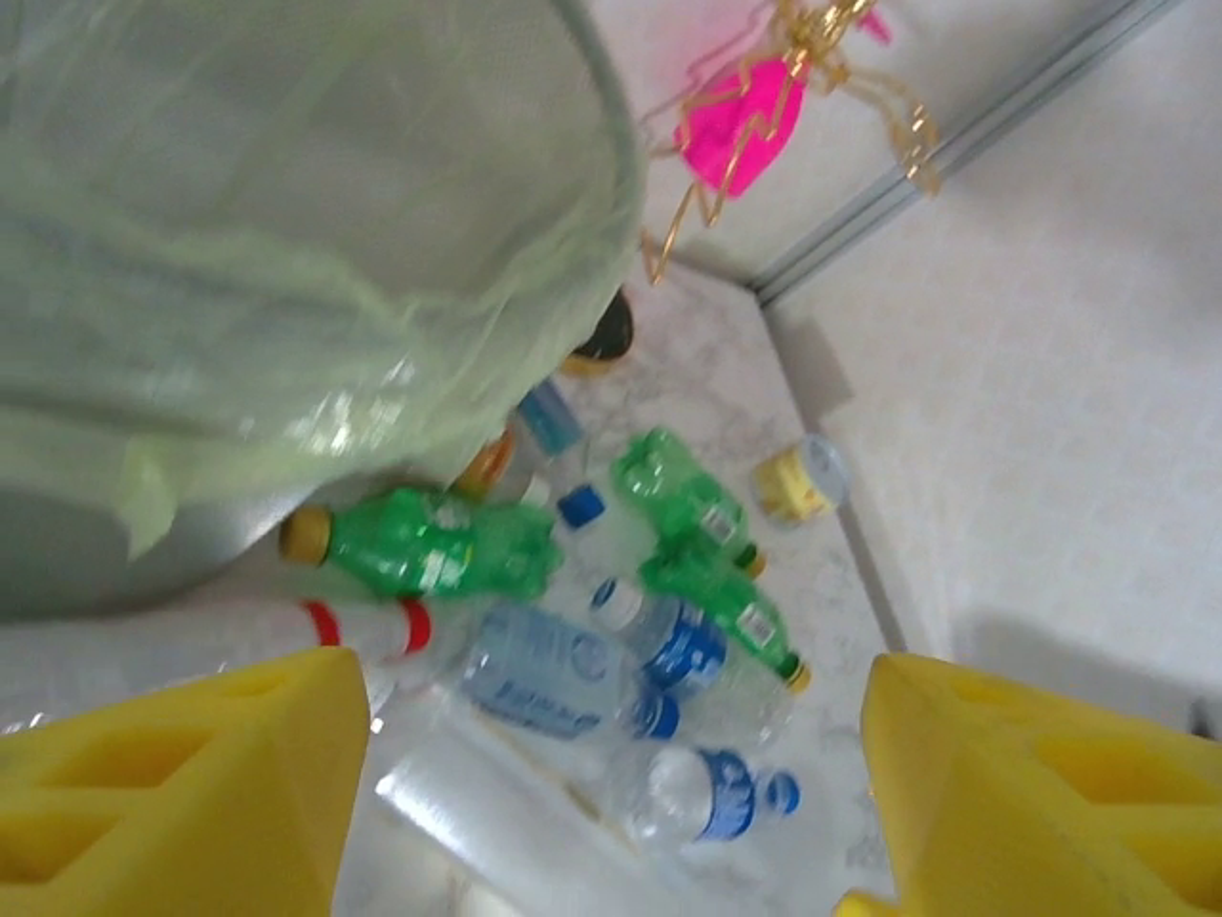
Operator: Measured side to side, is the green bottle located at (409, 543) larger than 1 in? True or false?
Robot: True.
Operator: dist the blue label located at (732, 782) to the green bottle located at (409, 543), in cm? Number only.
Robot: 24.8
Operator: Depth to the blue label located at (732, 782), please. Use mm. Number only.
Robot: 461
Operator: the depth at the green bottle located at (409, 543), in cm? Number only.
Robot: 39.6
